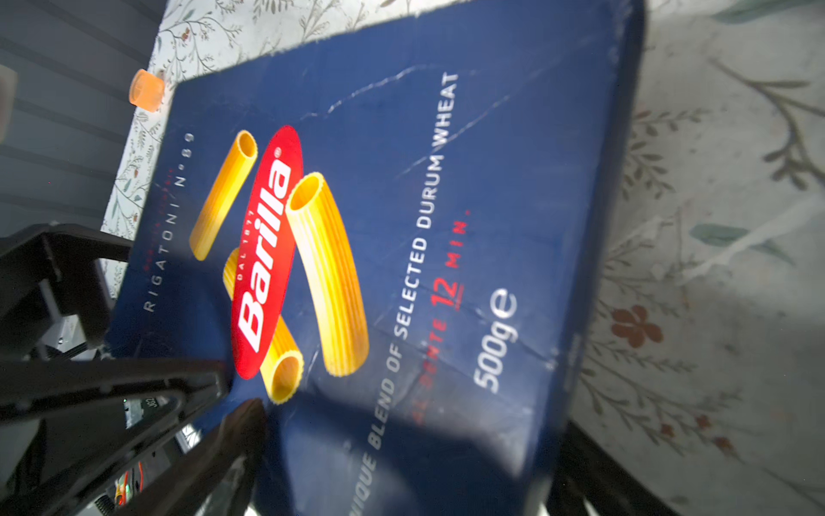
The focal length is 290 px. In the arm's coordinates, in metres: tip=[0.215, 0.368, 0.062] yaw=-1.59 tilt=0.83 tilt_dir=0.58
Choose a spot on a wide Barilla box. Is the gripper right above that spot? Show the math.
Wide Barilla box: pixel (371, 239)
Where the gripper would land: (394, 416)
Gap right in the image: about 0.008 m (measured in the arm's xy plane; from this camera angle, the point appears left of the landing spot)
Gap up in the image: about 0.050 m
Image right, in the arm's axes = (cos(yaw), sin(yaw)) = (cos(-1.59), sin(-1.59)) = (-0.019, -1.000)
Image up, in the arm's axes = (-sin(yaw), cos(yaw)) = (1.000, -0.019)
Move = gap right * image right + gap up * image up = 0.008 * (-0.019, -1.000) + 0.050 * (1.000, -0.019) = (0.050, -0.009) m
Target = tip + move = (0.215, 0.368) + (0.050, -0.009) = (0.265, 0.359) m
Distance to move = sqrt(0.050^2 + (-0.009)^2) = 0.051 m
Lined up (within 0.02 m)? 0.051 >= 0.02, so no
